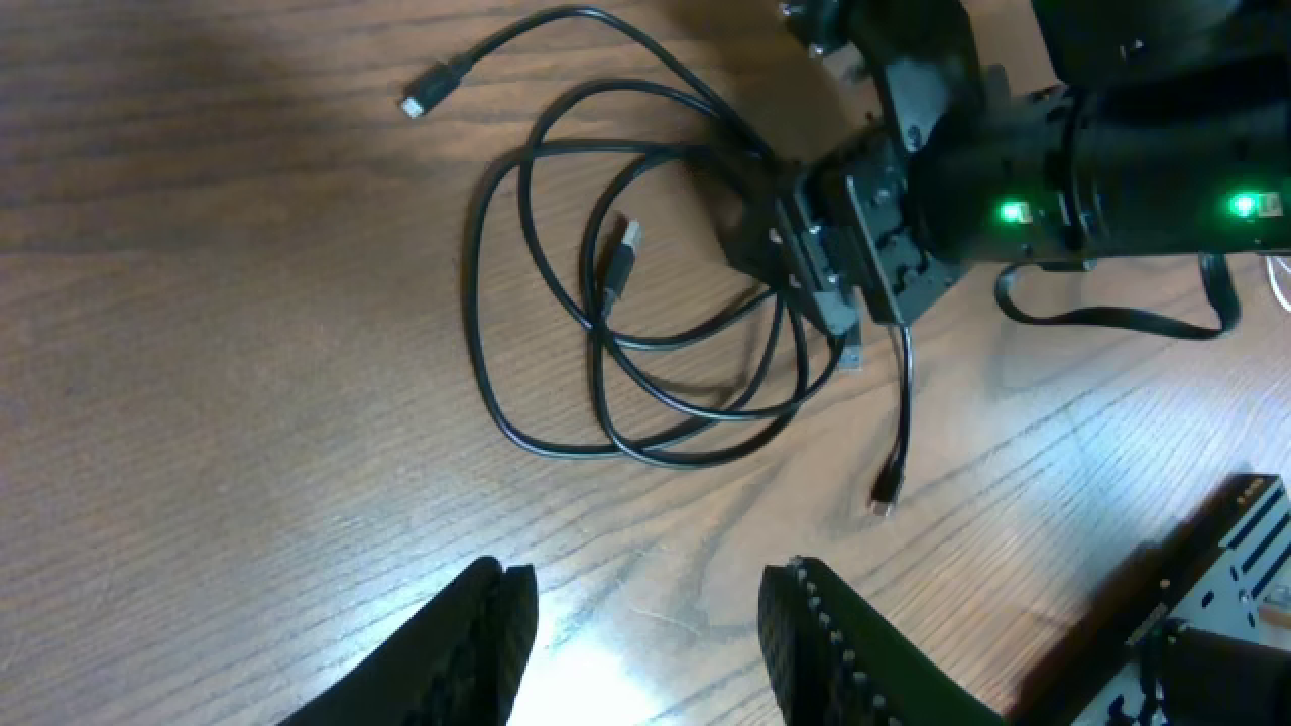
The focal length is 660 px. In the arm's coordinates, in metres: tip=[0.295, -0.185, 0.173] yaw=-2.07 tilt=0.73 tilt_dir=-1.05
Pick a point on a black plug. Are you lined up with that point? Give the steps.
Black plug: pixel (436, 81)
Spot straight below the gripper: (452, 507)
Error right in the image ≈ -0.017 m
Error up in the image ≈ 0.171 m
Image right, in the arm's axes = (cos(yaw), sin(yaw)) = (cos(-2.07), sin(-2.07)) = (-0.479, -0.878)
Image up, in the arm's axes = (-sin(yaw), cos(yaw)) = (0.878, -0.479)
Move = error right · image right + error up · image up = -0.017 · (-0.479, -0.878) + 0.171 · (0.878, -0.479) = (0.158, -0.067) m
Goal = tip + move = (0.295, -0.185) + (0.158, -0.067) = (0.453, -0.252) m
Length of the move = √(0.158² + (-0.067)²) = 0.172 m
Lined up (within 0.02 m)? 0.172 ≥ 0.02, so no
